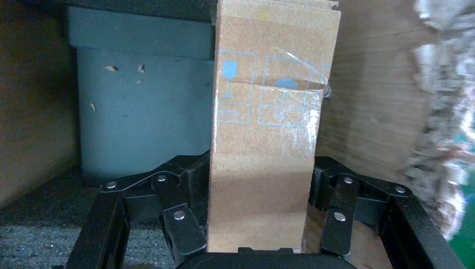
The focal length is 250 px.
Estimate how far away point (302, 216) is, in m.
0.129
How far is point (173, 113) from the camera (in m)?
0.311
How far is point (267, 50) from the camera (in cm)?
11.0
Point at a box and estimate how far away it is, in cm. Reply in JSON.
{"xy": [276, 35], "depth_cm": 10.9}
